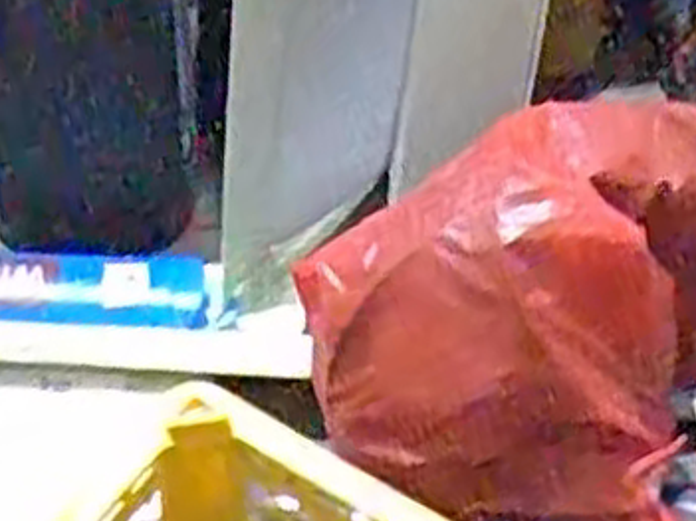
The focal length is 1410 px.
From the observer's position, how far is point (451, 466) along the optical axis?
601 mm

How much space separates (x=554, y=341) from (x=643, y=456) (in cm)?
7.5

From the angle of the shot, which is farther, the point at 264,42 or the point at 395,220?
the point at 264,42

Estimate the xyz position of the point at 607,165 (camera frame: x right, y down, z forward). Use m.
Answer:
(0.104, -0.038, 0.570)

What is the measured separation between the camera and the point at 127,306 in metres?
0.680

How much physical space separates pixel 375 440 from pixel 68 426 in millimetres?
151

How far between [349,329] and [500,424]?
7.4 centimetres

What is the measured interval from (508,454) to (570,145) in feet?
0.436

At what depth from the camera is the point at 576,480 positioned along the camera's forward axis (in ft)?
1.981

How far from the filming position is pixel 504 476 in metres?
0.603

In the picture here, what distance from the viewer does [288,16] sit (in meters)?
0.688

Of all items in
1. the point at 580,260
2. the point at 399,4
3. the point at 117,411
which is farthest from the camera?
the point at 399,4

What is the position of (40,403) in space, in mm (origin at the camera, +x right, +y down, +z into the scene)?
(-148, 69, 672)

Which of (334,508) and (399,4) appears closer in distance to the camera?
(334,508)

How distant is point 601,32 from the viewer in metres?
0.826

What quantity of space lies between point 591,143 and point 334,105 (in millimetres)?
196

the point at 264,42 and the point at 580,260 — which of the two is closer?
the point at 580,260

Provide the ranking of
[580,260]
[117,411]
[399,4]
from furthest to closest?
1. [399,4]
2. [117,411]
3. [580,260]

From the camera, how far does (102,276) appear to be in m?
0.697

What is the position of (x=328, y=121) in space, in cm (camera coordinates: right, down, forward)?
(-1.0, -7.2, 73.4)

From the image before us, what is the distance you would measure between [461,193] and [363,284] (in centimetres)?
5.5

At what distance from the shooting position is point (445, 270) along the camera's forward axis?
564 mm

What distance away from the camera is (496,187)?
560mm
